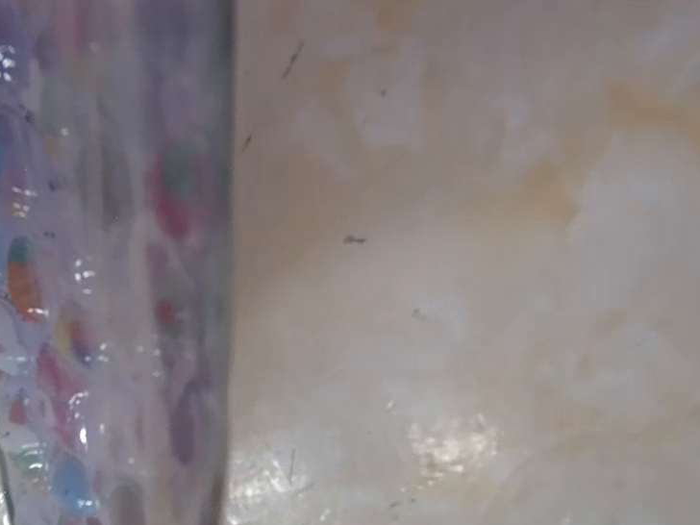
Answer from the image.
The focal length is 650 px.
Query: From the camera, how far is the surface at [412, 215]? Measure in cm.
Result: The surface at [412, 215] sits about 13 centimeters away.
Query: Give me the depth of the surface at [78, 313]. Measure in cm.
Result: Around 12 centimeters.
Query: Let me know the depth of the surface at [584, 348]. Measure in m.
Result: 0.14 meters, roughly.
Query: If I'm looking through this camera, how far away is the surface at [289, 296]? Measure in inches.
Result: About 5 inches.
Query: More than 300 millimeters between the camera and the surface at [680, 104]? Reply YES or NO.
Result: NO.
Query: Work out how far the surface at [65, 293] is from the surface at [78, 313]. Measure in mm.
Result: I get 5 millimeters.
